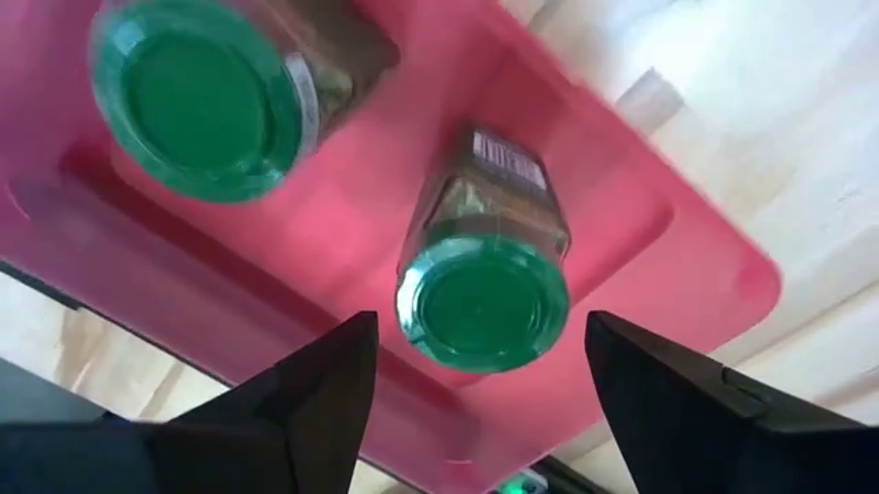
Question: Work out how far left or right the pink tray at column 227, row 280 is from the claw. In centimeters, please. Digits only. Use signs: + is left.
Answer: +12.4

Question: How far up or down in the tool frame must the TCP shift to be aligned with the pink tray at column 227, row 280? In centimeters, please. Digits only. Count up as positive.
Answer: -3.8

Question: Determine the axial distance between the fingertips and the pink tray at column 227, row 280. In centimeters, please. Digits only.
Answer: 11.6

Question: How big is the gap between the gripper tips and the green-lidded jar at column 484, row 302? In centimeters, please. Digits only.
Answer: 0.6

